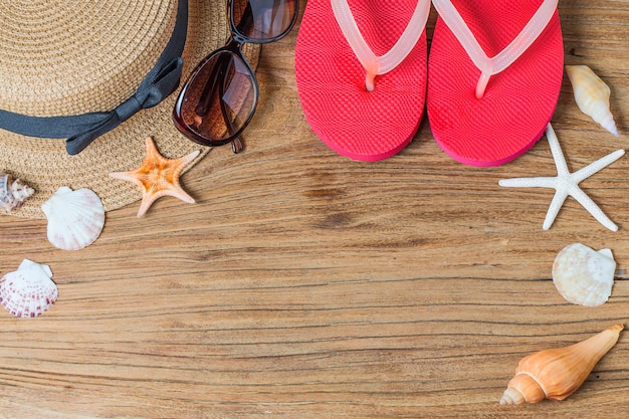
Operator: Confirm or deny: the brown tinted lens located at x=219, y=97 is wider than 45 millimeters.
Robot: yes
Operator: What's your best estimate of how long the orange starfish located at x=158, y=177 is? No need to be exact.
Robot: 62 millimeters
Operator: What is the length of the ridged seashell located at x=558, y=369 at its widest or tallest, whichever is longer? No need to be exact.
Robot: 95 millimeters
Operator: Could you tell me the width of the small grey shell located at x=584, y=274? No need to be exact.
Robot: 45 millimeters
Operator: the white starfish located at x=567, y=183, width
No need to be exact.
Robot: 87 millimeters
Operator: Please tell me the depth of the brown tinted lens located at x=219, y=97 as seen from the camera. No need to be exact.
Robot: 693 millimeters
